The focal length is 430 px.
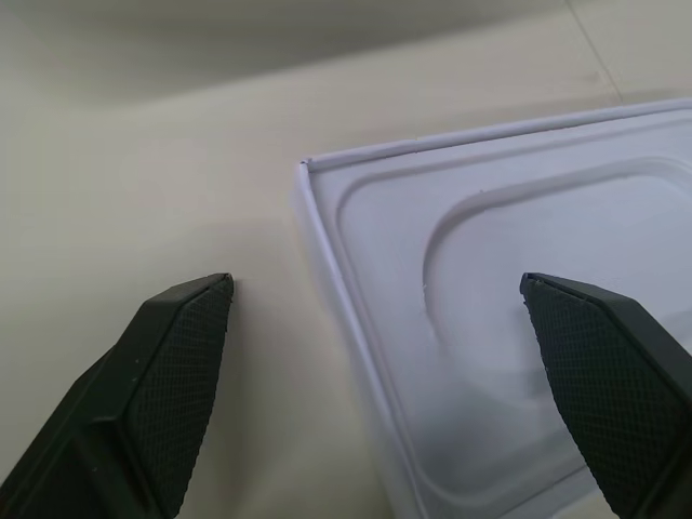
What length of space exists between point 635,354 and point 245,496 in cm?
7.8

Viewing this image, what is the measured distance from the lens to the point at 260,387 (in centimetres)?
9.7

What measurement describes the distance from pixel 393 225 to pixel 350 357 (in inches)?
1.29

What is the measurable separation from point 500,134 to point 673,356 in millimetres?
83

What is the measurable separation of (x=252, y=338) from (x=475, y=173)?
7.5 centimetres

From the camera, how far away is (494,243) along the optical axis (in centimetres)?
11.6

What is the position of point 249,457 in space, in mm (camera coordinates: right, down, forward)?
(-20, 43, 91)

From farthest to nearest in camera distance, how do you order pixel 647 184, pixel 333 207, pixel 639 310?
pixel 647 184, pixel 333 207, pixel 639 310

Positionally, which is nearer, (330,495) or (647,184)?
(330,495)

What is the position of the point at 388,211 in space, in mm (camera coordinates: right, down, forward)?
(12, -12, 104)

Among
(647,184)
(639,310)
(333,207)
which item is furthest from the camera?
(647,184)

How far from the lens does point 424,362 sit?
9.3cm

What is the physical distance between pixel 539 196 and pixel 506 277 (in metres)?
0.03

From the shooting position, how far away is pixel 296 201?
0.11 m

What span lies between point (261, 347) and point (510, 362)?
6.0cm

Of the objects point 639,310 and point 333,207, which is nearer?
point 639,310

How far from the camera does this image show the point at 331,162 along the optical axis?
103mm

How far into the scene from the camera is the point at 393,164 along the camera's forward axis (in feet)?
0.36

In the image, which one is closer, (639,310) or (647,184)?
(639,310)

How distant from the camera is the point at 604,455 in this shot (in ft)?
0.23

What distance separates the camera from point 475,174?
0.12 m

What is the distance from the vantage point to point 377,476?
9.3 centimetres

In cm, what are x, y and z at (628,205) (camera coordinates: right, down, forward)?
(9.6, -1.8, 14.0)
